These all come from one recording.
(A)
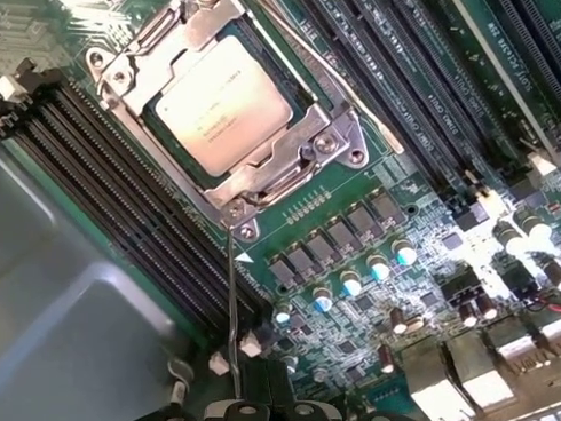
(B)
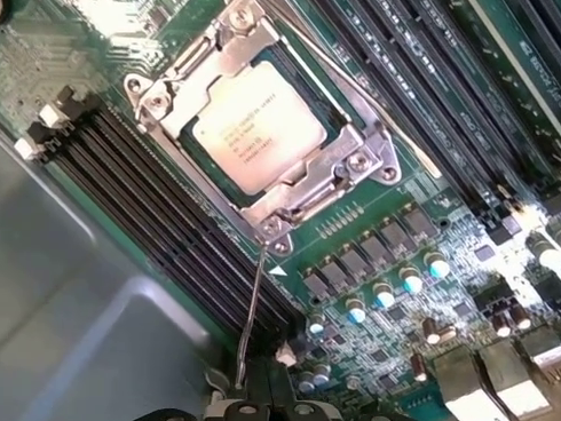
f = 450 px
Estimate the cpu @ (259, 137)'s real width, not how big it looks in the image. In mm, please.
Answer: ~43 mm
